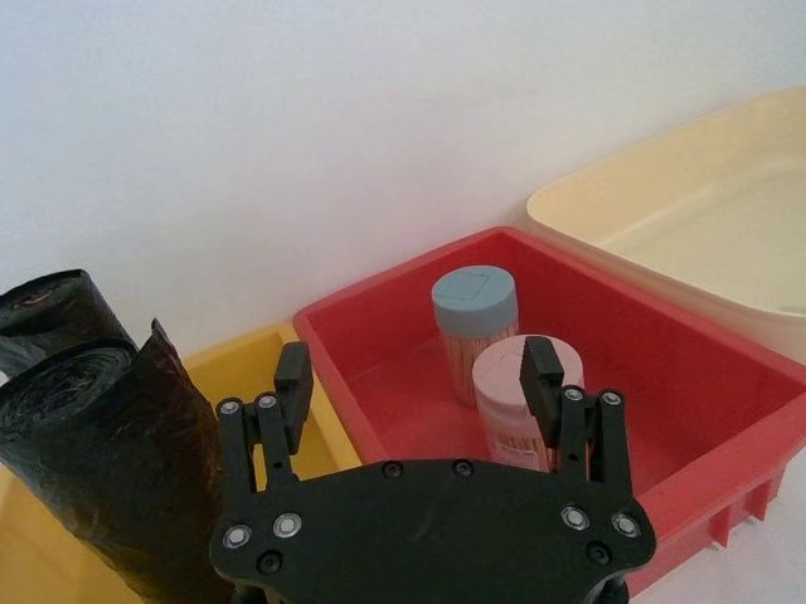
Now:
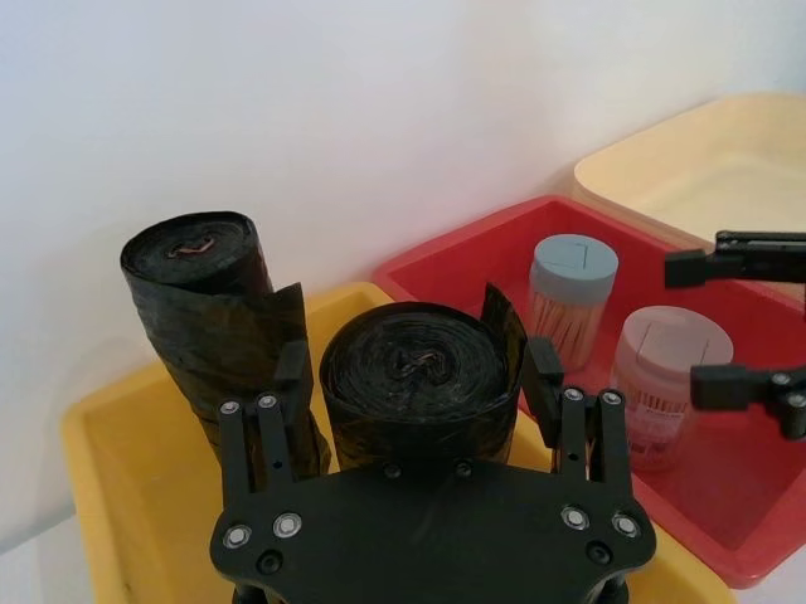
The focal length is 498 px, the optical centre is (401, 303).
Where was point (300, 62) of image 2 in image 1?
[180, 139]
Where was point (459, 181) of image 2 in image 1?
[387, 222]
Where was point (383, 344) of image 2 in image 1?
[48, 373]
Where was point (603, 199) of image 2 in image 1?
[544, 225]
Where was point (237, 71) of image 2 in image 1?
[120, 154]
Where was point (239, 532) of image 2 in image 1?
on the gripper
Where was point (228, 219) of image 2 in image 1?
[70, 276]
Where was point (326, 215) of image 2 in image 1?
[237, 266]
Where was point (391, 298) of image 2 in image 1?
[301, 338]
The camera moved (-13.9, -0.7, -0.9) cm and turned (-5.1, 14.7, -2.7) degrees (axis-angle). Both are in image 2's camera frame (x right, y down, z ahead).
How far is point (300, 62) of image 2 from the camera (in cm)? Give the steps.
Same point in image 1: (180, 139)
Lens distortion: small
Without the rotation = (180, 139) rotated by (5.1, -14.7, 2.7) degrees = (1, 38)
Parallax in x = 1 - 300 = -299 px
Pixels from centre = 1 - 401 = -400 px
Depth = (focal length * move right - pixels from centre * move ahead) / parallax = (498 * (-13.9) - (-400) * (-0.9)) / (-299) = (-6922.2 - 360) / (-299) = -7282.2 / (-299) = 24.4 cm
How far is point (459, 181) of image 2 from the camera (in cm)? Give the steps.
Same point in image 1: (387, 222)
Lens distortion: small
Without the rotation = (387, 222) rotated by (5.1, -14.7, 2.7) degrees = (259, 167)
Parallax in x = 259 - 459 = -200 px
Pixels from centre = 259 - 401 = -142 px
Depth = (focal length * move right - pixels from centre * move ahead) / parallax = (498 * (-13.9) - (-142) * (-0.9)) / (-200) = (-6922.2 - 127.8) / (-200) = -7050 / (-200) = 35.2 cm
